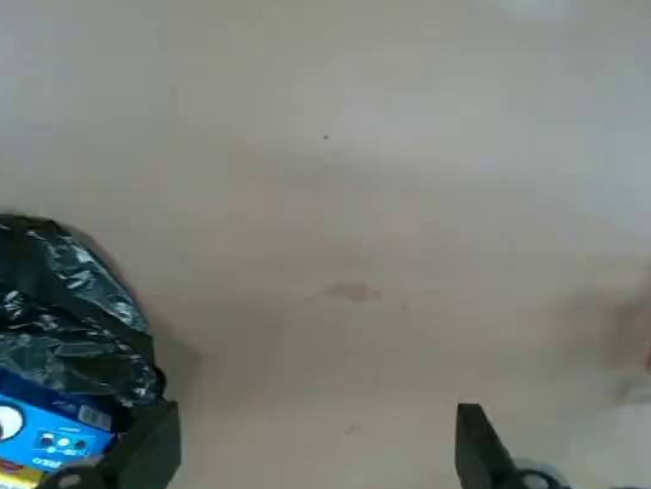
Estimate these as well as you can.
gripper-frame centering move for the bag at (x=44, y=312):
250 mm to the left, 25 mm down
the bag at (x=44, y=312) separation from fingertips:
342 mm
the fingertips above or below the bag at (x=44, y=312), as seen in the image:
below
